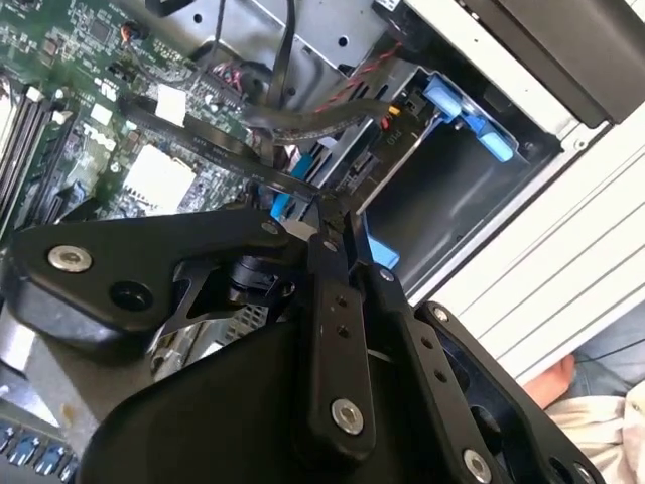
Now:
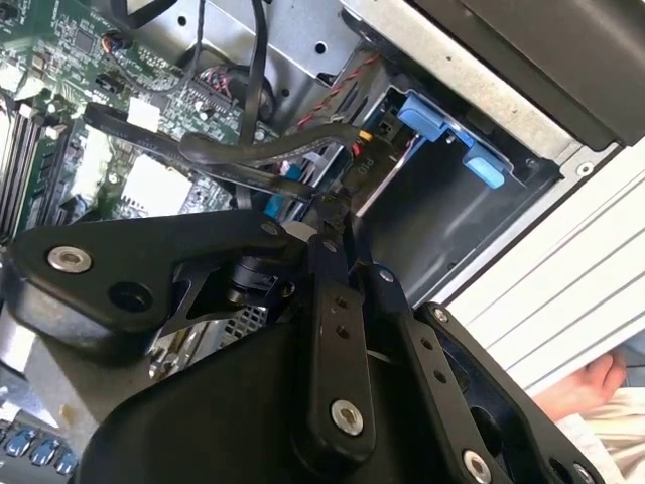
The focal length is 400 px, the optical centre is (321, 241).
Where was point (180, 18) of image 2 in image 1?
[196, 16]
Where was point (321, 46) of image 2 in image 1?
[344, 40]
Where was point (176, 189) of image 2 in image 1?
[179, 180]
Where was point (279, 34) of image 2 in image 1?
[306, 26]
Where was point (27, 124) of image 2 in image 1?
[30, 108]
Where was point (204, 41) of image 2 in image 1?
[220, 37]
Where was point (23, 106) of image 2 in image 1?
[31, 89]
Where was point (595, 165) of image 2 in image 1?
[589, 141]
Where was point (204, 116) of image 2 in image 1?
[214, 108]
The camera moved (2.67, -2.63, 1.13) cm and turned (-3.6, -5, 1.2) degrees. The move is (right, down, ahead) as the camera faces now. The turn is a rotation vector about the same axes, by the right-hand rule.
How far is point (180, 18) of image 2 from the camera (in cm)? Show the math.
Match in image 1: (196, 16)
Lens distortion: small
Corrected for the turn = (196, 16) rotated by (3.6, 5, -1.2) degrees = (224, -10)
Parallax in x = 224 − 180 = 44 px
Pixels from centre = 224 − 321 = -97 px
Depth = (focal length × move right − pixels from centre × move ahead) ÷ parallax = (400 × 2.67 − (-97) × 1.13) ÷ 44 = (1068 − (-109.61)) ÷ 44 = 1177.61 ÷ 44 = 26.8 cm
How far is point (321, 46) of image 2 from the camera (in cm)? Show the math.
Match in image 1: (344, 40)
Lens distortion: small
Corrected for the turn = (344, 40) rotated by (3.6, 5, -1.2) degrees = (376, 5)
Parallax in x = 376 − 321 = 55 px
Pixels from centre = 376 − 321 = 55 px
Depth = (focal length × move right − pixels from centre × move ahead) ÷ parallax = (400 × 2.67 − 55 × 1.13) ÷ 55 = (1068 − 62.15) ÷ 55 = 1005.85 ÷ 55 = 18.3 cm
